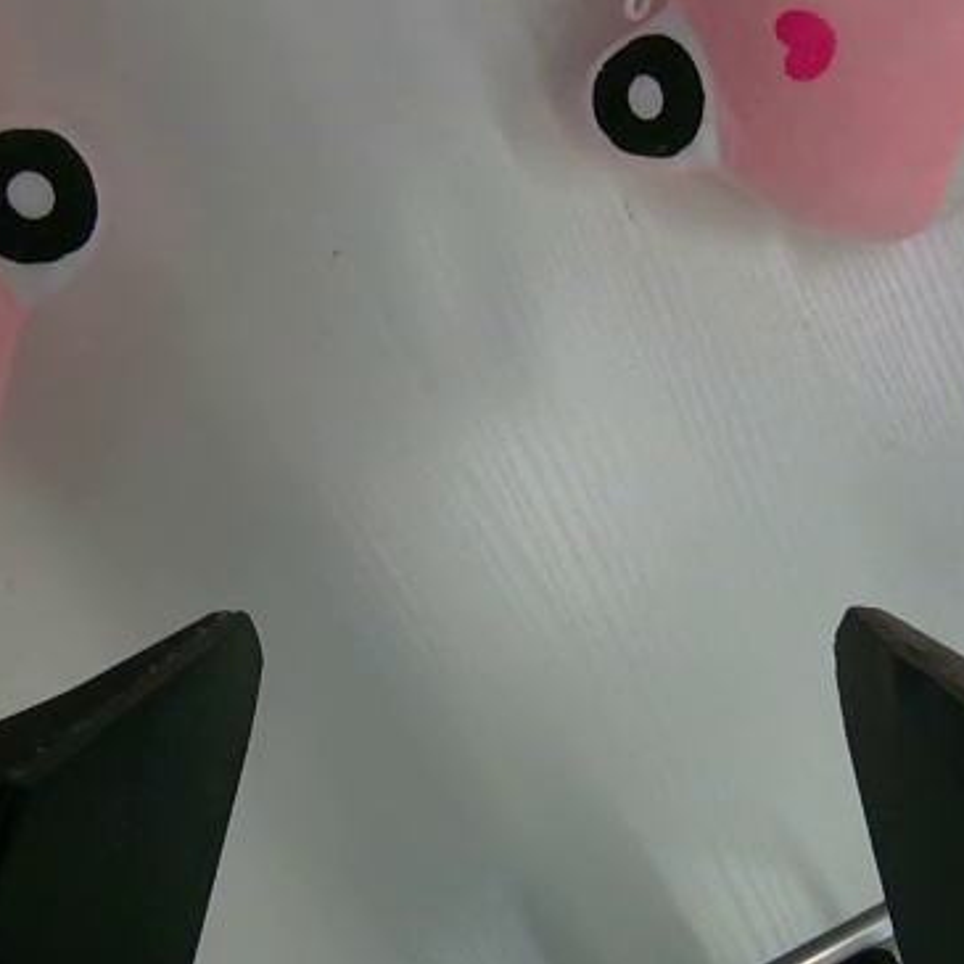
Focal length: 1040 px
How far left/right must the TCP travel to sit in line with the toy at (883, 48)? Give it in cm. 7.4 cm to the right.
Along the approach direction, how far must the gripper still advance to reach the toy at (883, 48)? Give it in cm. Approx. 14.2 cm.
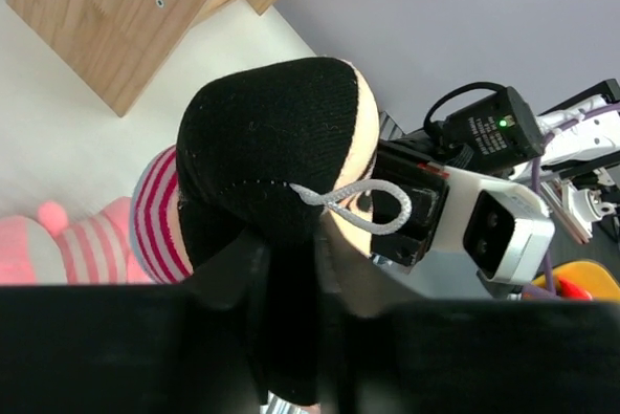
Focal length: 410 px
How far left/right must the TCP travel to sit in line with the pink toy at (18, 251)? Give it in cm. 24.8 cm to the left.
Along the approach direction, how far must the gripper still advance to reach the pink toy at (18, 251)? Give it in cm. Approx. 9.1 cm.
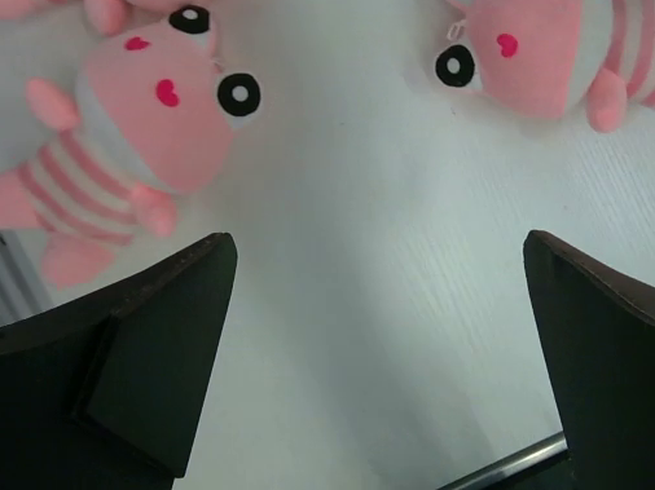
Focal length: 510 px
How far left/right must the TCP travel to sit in line with the pink toy at (558, 30)? Give it in cm. 10.9 cm to the right.
Along the approach direction, how far must the gripper still advance to reach the pink toy at (558, 30)? Give it in cm. Approx. 18.7 cm.
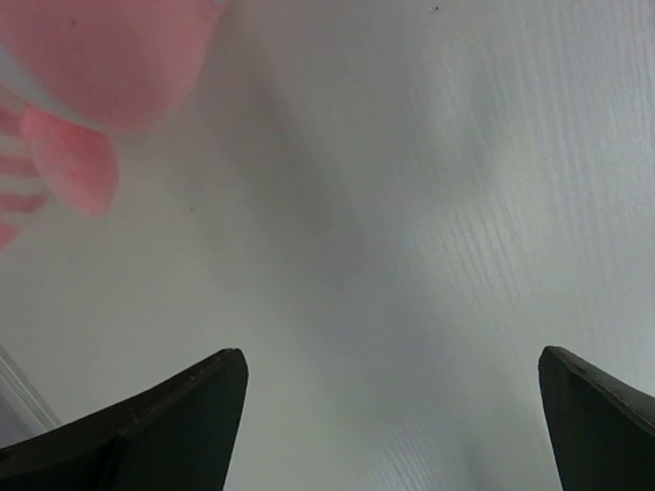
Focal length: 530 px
How far left/right must the TCP travel to sit in line with the plush at (104, 46)? Give it in cm. 8.1 cm to the left.
Along the approach direction, how far must the gripper still advance to reach the plush at (104, 46)? Give it in cm. Approx. 6.6 cm.
